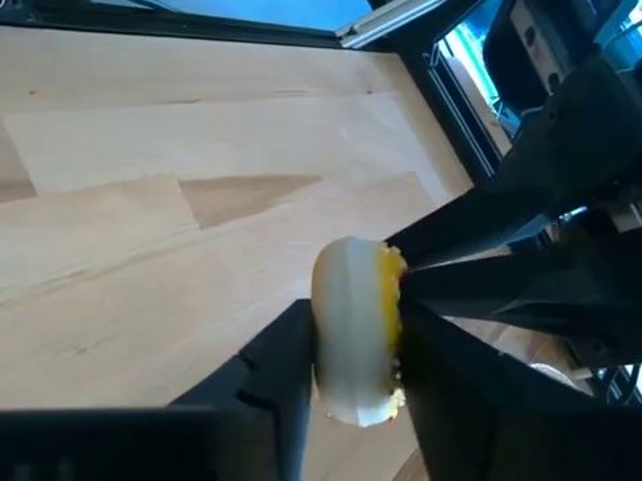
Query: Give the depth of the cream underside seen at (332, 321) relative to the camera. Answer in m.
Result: around 0.096 m
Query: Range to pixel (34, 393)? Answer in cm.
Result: around 16.6 cm
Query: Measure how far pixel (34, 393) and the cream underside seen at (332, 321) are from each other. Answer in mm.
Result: around 140 mm
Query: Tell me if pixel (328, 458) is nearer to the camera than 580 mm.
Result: yes
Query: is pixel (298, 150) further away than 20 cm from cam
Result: yes
